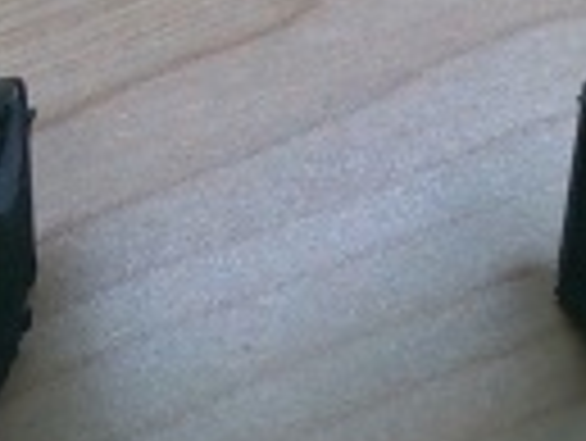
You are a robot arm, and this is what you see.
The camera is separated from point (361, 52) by 123 mm.
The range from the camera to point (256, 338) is 105 mm.
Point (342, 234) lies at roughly 111 mm from the camera.
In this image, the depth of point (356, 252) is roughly 111 mm.
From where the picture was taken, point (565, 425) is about 104 mm away.
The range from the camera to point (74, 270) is 107 mm.
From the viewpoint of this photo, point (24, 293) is 100 mm away.
